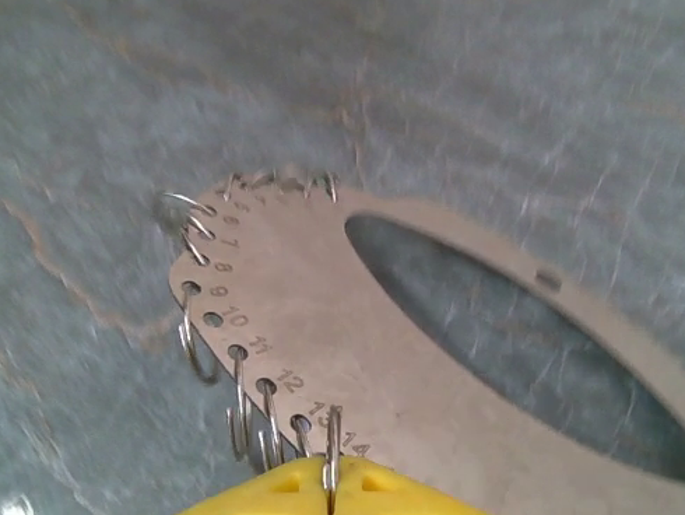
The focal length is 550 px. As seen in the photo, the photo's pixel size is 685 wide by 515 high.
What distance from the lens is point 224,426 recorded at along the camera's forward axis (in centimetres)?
16.1

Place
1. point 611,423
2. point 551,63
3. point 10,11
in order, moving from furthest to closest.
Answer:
point 10,11 → point 551,63 → point 611,423

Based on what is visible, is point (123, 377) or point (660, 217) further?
point (660, 217)

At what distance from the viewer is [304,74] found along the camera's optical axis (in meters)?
0.255

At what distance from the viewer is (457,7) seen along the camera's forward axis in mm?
281

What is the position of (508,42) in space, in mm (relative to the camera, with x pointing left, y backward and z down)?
(-78, -262, -101)

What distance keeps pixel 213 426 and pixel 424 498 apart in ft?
0.335

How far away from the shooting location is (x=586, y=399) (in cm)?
16.2

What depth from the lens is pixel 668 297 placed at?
181 millimetres

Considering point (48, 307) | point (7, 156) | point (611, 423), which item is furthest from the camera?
point (7, 156)

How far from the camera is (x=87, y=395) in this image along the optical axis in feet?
0.552

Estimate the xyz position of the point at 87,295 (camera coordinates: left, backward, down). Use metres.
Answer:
(0.090, -0.189, 0.014)

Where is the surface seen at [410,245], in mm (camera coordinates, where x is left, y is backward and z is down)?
(-24, -197, -4)

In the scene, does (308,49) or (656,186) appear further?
(308,49)

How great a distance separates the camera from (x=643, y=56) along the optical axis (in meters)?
0.253

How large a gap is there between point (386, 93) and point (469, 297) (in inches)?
4.26

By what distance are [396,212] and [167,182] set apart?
0.304 feet

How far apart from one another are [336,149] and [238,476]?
13.2 cm

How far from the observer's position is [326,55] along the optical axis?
26.2 cm

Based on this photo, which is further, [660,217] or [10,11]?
[10,11]

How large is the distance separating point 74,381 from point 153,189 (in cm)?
8.2

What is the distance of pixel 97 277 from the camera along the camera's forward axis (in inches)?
7.64

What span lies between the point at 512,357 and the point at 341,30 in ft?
0.606
